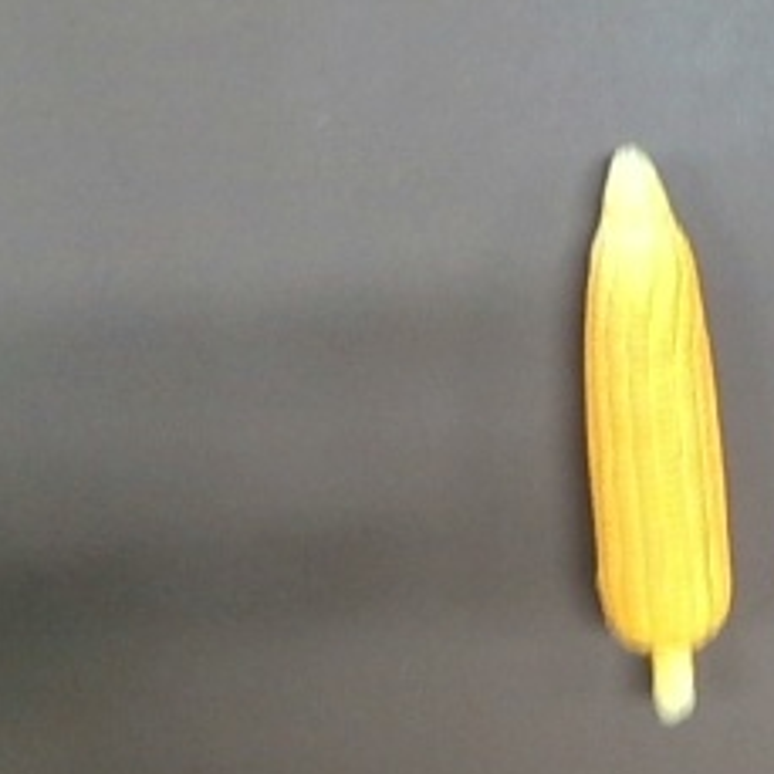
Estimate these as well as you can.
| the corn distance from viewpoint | 45.6cm. |
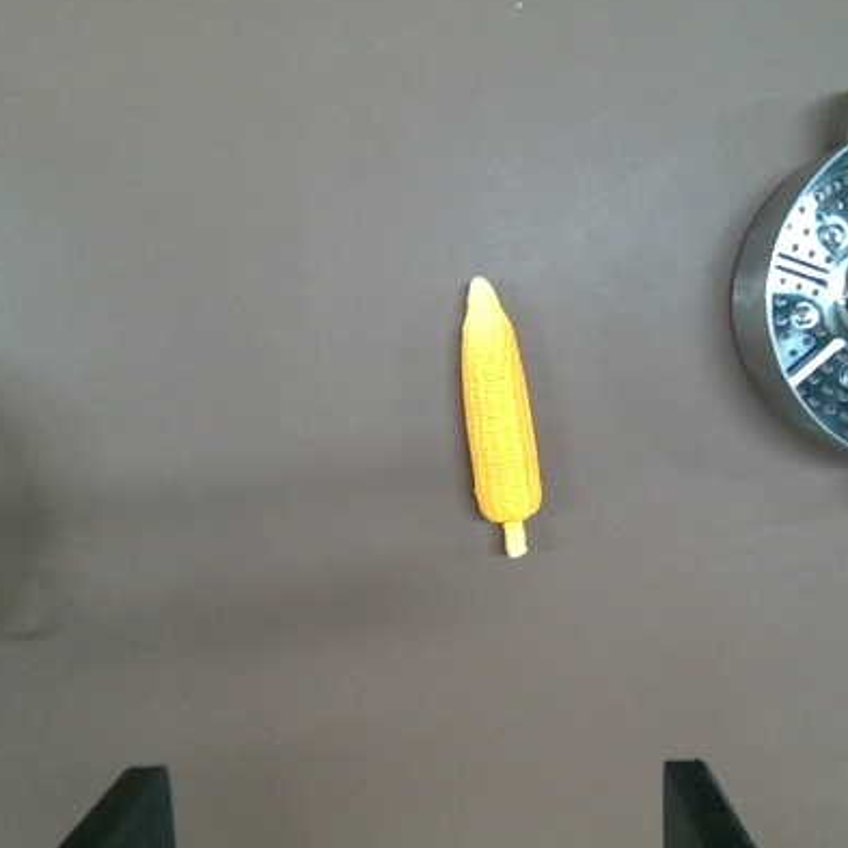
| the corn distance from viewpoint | 60.3cm. |
